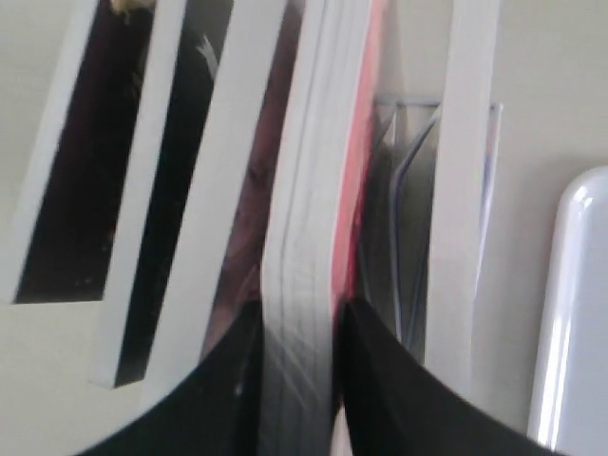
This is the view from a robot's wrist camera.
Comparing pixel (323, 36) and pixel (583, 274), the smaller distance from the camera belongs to pixel (323, 36).
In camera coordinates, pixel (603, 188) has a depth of 29 cm.
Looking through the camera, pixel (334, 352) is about 10 cm away.
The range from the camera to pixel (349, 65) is 10 cm.
